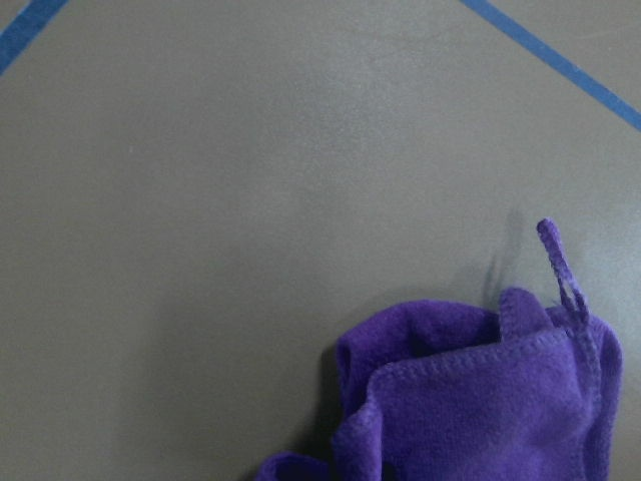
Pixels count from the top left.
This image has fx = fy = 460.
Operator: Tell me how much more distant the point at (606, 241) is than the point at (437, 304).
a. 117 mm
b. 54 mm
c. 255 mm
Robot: b.
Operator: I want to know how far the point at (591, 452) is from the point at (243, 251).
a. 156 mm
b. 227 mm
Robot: a.
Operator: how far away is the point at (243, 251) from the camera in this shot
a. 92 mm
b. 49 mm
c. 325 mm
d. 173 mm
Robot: d.
